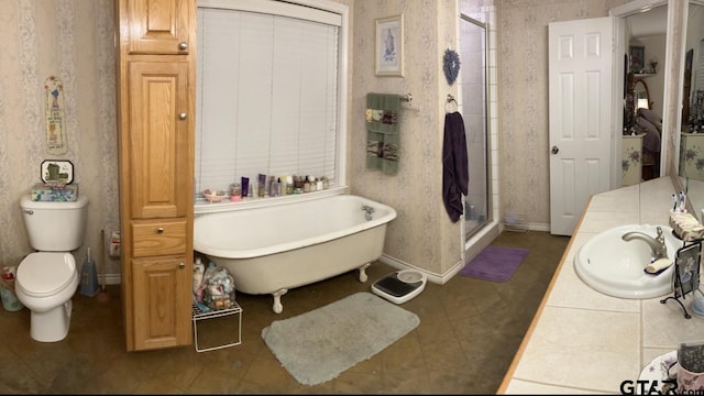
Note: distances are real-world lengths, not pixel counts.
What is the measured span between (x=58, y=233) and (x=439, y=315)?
2.43 m

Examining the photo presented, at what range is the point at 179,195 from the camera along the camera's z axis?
2.54 m

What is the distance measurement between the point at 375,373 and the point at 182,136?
58.5 inches

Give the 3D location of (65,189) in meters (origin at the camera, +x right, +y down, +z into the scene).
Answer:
(-1.83, -0.05, 3.20)

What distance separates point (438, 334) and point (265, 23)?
2542 mm

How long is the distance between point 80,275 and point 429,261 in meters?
2.47

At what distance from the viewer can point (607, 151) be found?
471 centimetres

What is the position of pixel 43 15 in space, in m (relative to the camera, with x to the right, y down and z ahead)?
(-1.96, -1.16, 3.20)

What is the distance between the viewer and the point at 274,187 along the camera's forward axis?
153 inches

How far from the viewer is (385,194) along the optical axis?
408 cm

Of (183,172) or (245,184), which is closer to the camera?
(183,172)

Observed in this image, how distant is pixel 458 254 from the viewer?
4.00m

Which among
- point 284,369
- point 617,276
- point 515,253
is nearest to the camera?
point 617,276

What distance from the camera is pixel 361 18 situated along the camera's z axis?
4.15m

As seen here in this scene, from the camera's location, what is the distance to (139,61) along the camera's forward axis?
241 centimetres

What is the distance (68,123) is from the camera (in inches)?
131

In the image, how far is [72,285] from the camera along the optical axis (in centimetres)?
279

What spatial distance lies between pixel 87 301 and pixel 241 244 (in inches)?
41.0

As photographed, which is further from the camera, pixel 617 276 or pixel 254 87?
pixel 254 87

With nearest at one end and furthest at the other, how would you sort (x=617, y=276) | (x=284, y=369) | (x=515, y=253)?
(x=617, y=276) < (x=284, y=369) < (x=515, y=253)

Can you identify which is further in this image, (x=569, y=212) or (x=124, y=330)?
(x=569, y=212)

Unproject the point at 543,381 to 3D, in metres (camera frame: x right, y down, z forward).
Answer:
(0.55, 0.52, 1.43)

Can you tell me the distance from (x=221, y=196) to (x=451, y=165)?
171 centimetres
